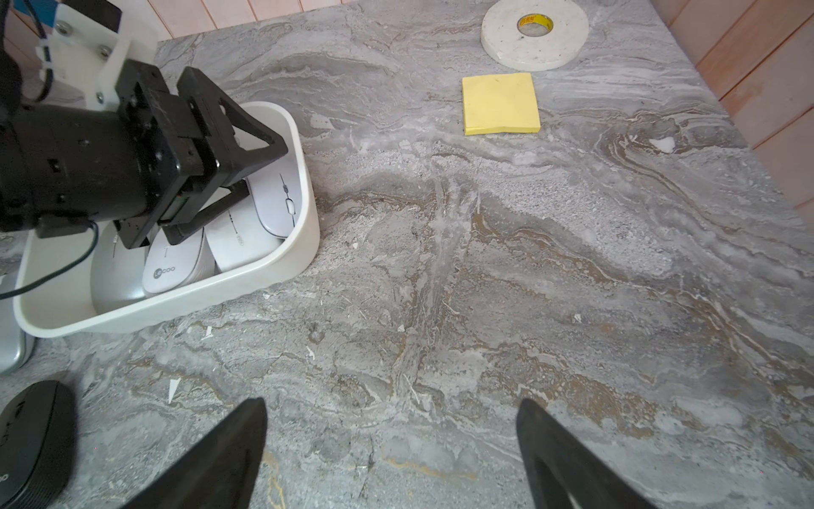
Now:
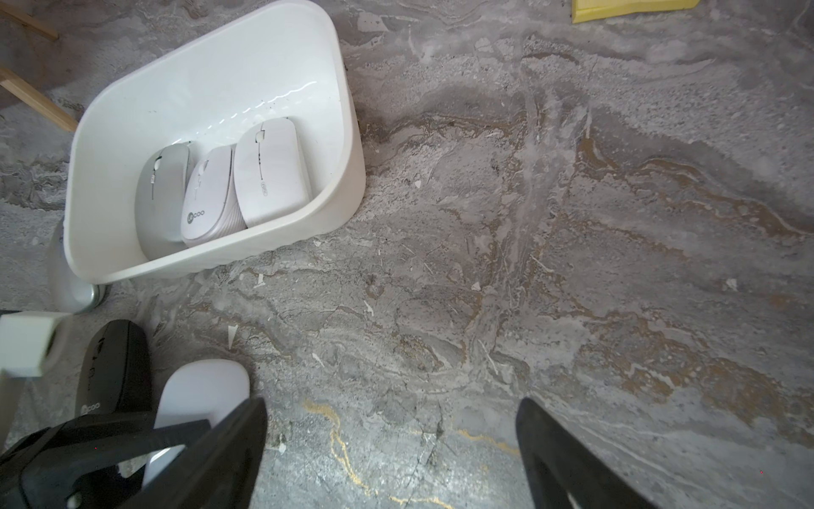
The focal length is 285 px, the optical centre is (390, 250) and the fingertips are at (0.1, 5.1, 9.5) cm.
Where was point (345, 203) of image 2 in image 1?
[301, 255]
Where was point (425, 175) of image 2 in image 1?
[360, 238]
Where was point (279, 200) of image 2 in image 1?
[250, 250]
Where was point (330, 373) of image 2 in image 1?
[271, 418]
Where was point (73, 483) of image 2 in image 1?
out of view
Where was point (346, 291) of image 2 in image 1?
[290, 338]
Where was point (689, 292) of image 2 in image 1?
[552, 325]
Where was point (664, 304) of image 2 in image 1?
[537, 335]
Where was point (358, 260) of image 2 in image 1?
[303, 310]
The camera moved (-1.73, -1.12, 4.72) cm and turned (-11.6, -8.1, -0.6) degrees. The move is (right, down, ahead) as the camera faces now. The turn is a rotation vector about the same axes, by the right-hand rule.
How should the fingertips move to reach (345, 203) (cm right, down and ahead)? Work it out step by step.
Match in image 1: (301, 255)
Lens distortion: small
With the camera's turn undone = (301, 255) rotated by (11.6, 8.1, 0.6) degrees = (343, 197)
Disparity in y = 197 - 203 = -6 px, too small to triangulate
Depth ~ 20.1 cm
Right of the camera ~ -3.2 cm
Down from the camera ~ -3.1 cm
From the fingertips = (right, down, depth) - fingertips = (-3.2, -3.1, 20.1) - (0.1, 5.1, 9.5) = (-3.3, -8.2, 10.6) cm
Between the fingers? no
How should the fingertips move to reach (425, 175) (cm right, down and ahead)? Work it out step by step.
Match in image 1: (360, 238)
Lens distortion: small
With the camera's turn undone = (360, 238) rotated by (11.6, 8.1, 0.6) degrees = (401, 179)
Disparity in x = 401 - 425 = -24 px
Pixels from centre = 401 - 390 = 11 px
Depth = (focal length * move right - pixels from centre * move ahead) / disparity = (285 * (-1.73) - 11 * 4.72) / (-24) = (-493.05 - 51.92) / (-24) = -544.97 / (-24) = 22.7 cm
Right of the camera ~ 2.7 cm
Down from the camera ~ -5.6 cm
From the fingertips = (right, down, depth) - fingertips = (2.7, -5.6, 22.7) - (0.1, 5.1, 9.5) = (2.6, -10.7, 13.2) cm
Between the fingers? no
